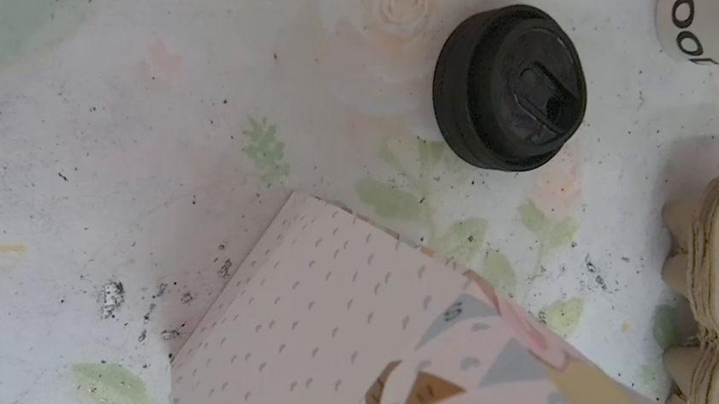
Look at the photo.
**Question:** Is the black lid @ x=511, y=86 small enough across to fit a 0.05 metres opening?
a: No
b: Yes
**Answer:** a

